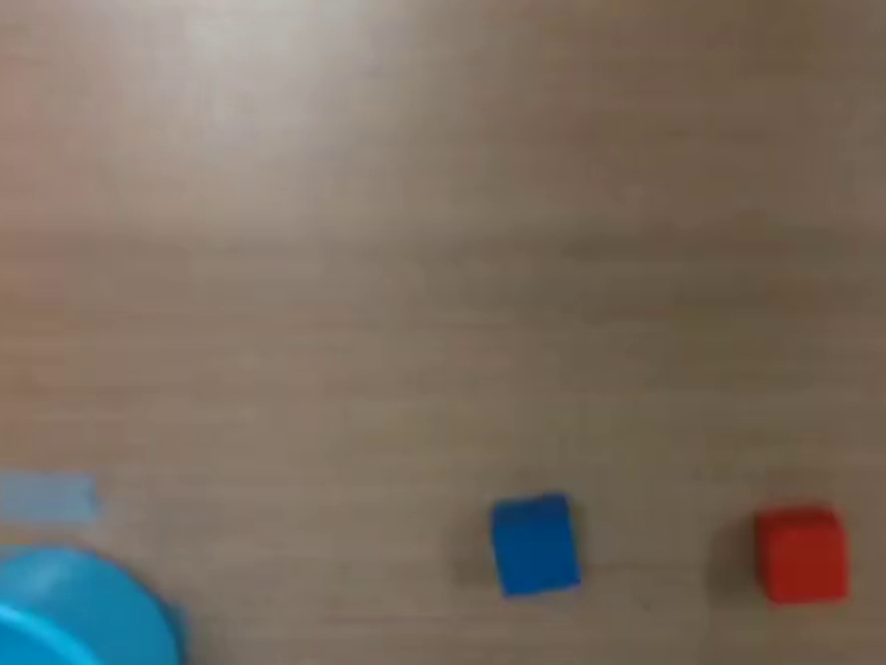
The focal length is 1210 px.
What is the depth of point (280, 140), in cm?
38.4
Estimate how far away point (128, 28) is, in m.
0.375
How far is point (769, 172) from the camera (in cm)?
38.9
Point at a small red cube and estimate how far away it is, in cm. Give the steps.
Position in the image: (803, 544)
Edge pixels: (802, 508), (802, 602)
Span in the image = 602 − 508 = 94 px
Physical span ≈ 3.2 cm
Depth = focal length × physical span ÷ span in the image = 1210 × 3.2 ÷ 94 = 41.2 cm
